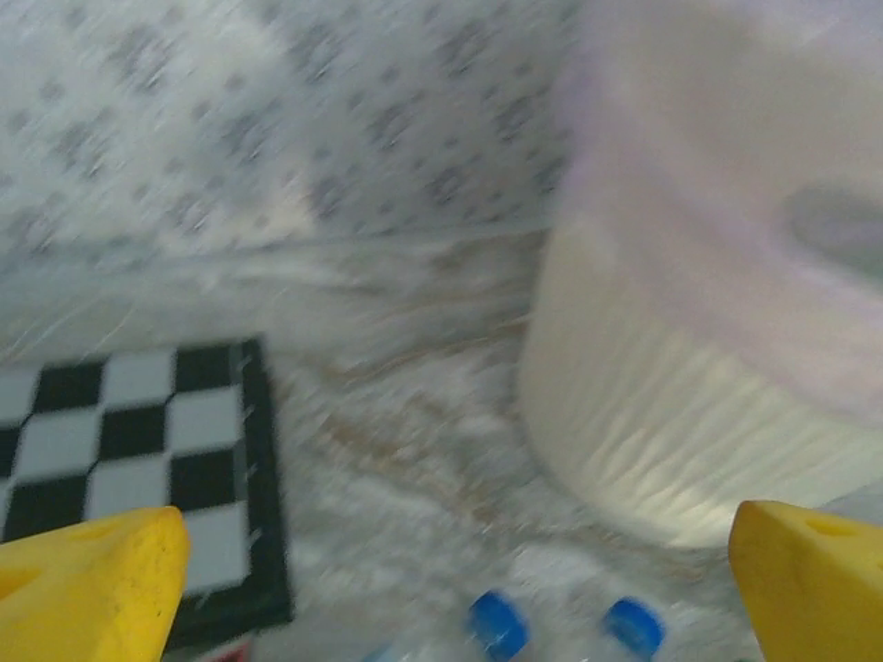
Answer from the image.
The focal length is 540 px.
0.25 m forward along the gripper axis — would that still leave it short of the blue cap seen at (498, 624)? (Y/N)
N

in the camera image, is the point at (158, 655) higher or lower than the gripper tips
lower

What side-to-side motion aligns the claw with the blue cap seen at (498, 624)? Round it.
0.02 m to the right

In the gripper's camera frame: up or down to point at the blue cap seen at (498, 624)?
down

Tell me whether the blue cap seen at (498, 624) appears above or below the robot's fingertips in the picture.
below

